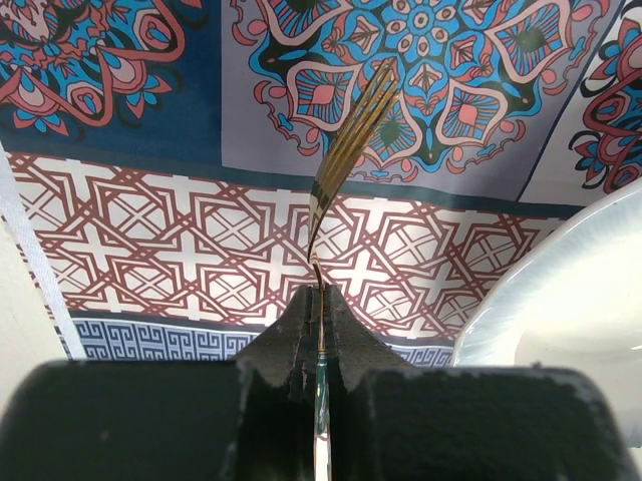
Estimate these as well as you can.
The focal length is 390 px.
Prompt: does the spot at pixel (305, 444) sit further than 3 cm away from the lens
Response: Yes

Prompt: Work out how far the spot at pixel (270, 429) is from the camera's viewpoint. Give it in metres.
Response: 0.046 m

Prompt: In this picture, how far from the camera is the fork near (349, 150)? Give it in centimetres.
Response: 12.1 cm

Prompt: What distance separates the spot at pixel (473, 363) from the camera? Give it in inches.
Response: 6.5 in

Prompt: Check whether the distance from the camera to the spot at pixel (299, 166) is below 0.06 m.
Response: No

